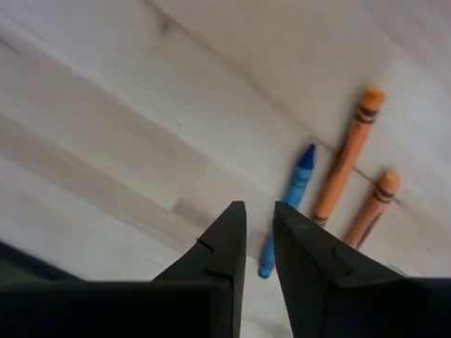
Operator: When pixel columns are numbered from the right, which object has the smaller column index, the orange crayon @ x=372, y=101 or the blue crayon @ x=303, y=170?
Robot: the orange crayon
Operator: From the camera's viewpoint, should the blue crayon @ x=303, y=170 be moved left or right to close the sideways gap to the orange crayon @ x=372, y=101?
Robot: right
